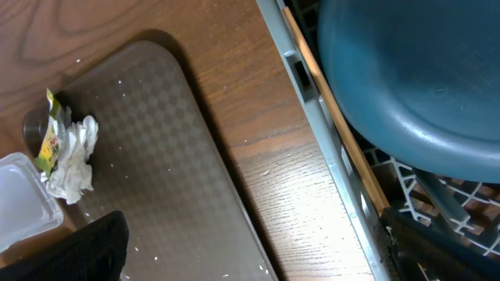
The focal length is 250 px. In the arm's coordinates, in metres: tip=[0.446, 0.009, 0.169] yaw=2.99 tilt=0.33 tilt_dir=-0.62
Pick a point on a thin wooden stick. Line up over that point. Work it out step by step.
Thin wooden stick: pixel (373, 187)
Spot straight below the gripper: (300, 127)
Error right in the image ≈ 0.064 m
Error up in the image ≈ -0.029 m
Image right, in the arm's axes = (cos(yaw), sin(yaw)) = (cos(2.99), sin(2.99)) = (-0.989, 0.151)
Image up, in the arm's axes = (-sin(yaw), cos(yaw)) = (-0.151, -0.989)
Move = error right × image right + error up × image up = 0.064 × (-0.989, 0.151) + (-0.029) × (-0.151, -0.989) = (-0.059, 0.038) m
Goal = tip + move = (0.446, 0.009) + (-0.059, 0.038) = (0.387, 0.047) m
Length of the move = √((-0.059)² + 0.038²) = 0.070 m
Lined up already (within 0.02 m)? 0.070 ≥ 0.02, so no
